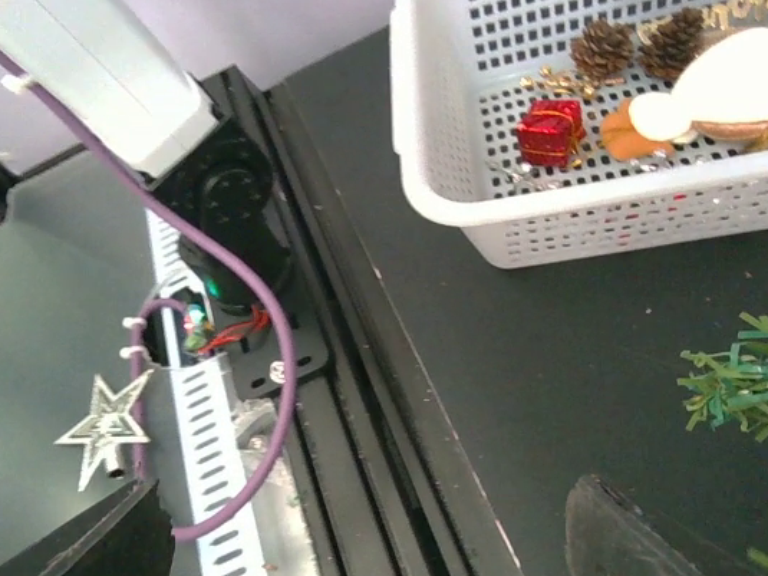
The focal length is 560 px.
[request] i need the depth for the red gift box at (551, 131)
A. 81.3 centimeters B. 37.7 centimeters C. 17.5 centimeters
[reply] B. 37.7 centimeters
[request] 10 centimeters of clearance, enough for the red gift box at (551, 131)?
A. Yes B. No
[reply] A. Yes
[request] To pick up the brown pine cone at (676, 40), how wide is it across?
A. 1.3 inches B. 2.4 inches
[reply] A. 1.3 inches
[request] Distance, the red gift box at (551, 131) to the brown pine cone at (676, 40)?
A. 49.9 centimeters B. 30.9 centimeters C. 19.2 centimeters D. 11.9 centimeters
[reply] D. 11.9 centimeters
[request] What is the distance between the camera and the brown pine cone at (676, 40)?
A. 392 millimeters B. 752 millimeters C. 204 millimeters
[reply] A. 392 millimeters
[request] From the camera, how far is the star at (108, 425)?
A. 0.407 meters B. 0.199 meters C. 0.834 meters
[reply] A. 0.407 meters
